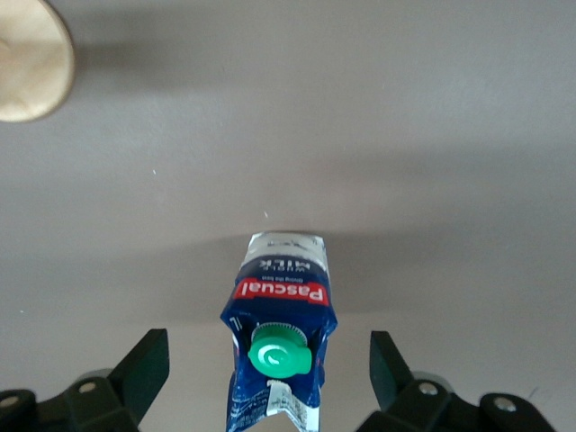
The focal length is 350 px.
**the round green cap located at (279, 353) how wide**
0.033 m

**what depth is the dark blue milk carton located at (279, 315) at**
0.200 m

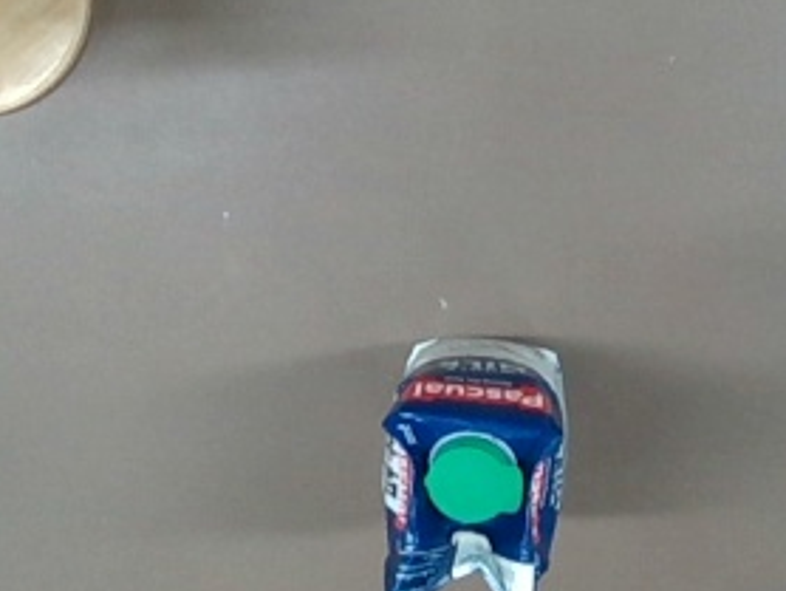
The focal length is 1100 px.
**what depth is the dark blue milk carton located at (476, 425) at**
0.406 m

